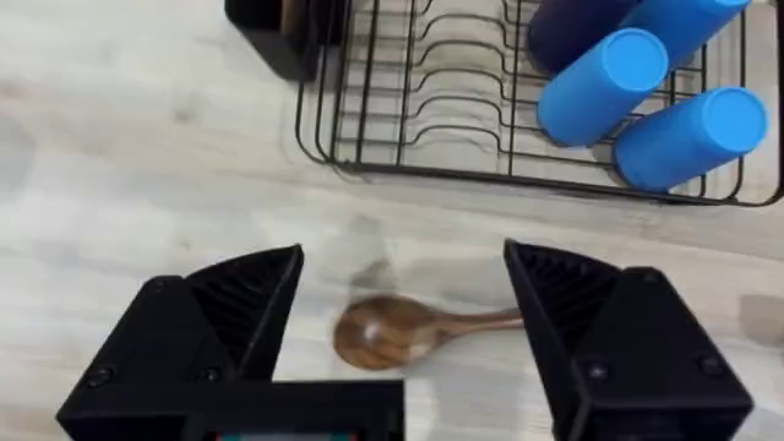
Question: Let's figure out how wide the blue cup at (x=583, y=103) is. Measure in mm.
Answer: approx. 59 millimetres

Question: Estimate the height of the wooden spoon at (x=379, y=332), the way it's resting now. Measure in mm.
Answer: approx. 20 millimetres

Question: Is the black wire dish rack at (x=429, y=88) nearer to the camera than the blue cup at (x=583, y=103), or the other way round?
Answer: the blue cup

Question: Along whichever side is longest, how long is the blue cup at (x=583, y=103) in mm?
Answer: approx. 116 millimetres

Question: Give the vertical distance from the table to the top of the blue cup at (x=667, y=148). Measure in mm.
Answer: approx. 127 millimetres

